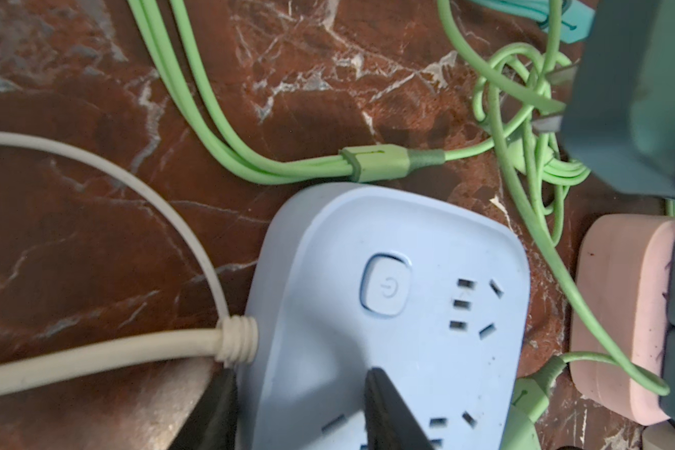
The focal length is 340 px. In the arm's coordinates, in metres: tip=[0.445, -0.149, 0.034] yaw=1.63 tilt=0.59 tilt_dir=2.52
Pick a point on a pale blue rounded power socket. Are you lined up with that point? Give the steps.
Pale blue rounded power socket: at (392, 280)
Going straight down, the gripper lands at: (298, 392)
Offset right in the image ~ 0.027 m
Offset up in the image ~ 0.027 m
Image right, in the arm's axes = (cos(yaw), sin(yaw)) = (cos(1.63), sin(1.63)) = (-0.059, 0.998)
Image up, in the arm's axes = (-sin(yaw), cos(yaw)) = (-0.998, -0.059)
Move = offset right * image right + offset up * image up = 0.027 * (-0.059, 0.998) + 0.027 * (-0.998, -0.059) = (-0.029, 0.025) m
New position = tip + move = (0.445, -0.149) + (-0.029, 0.025) = (0.416, -0.124) m
Length of the move = sqrt((-0.029)**2 + 0.025**2) = 0.038 m
Lined up (within 0.02 m)? 0.038 >= 0.02, so no
